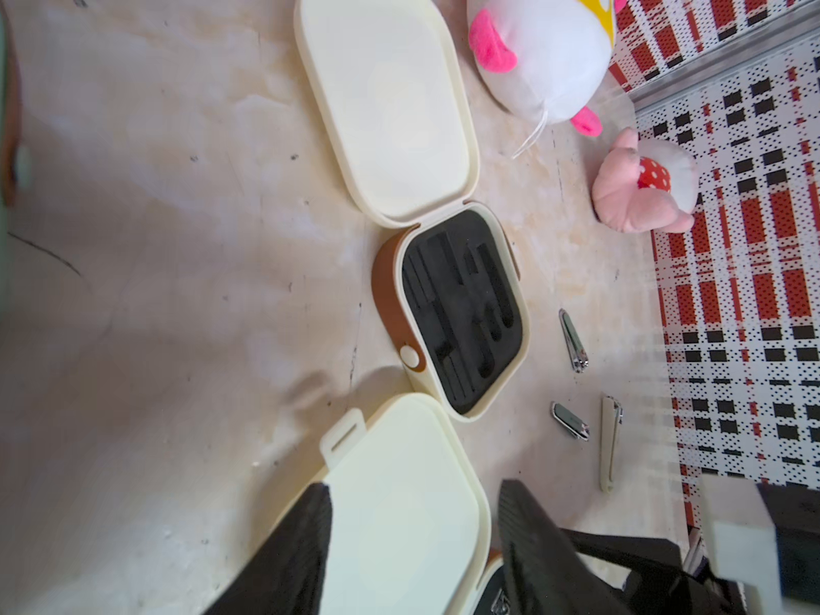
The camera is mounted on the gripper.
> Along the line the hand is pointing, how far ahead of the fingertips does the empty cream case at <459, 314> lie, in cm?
11cm
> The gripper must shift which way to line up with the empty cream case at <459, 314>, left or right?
right
